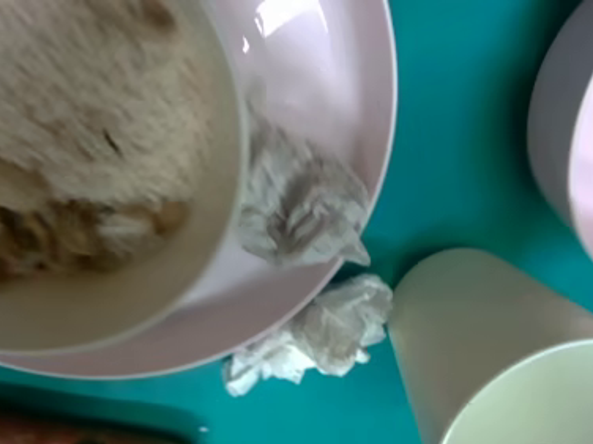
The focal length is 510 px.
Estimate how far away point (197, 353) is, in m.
0.19
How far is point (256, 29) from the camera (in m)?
0.15
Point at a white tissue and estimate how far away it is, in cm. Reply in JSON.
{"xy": [322, 340], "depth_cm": 18.5}
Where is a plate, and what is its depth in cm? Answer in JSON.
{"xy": [311, 46], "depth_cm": 15.6}
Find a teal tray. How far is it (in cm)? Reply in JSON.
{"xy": [462, 199], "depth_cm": 20.1}
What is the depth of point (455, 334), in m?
0.16
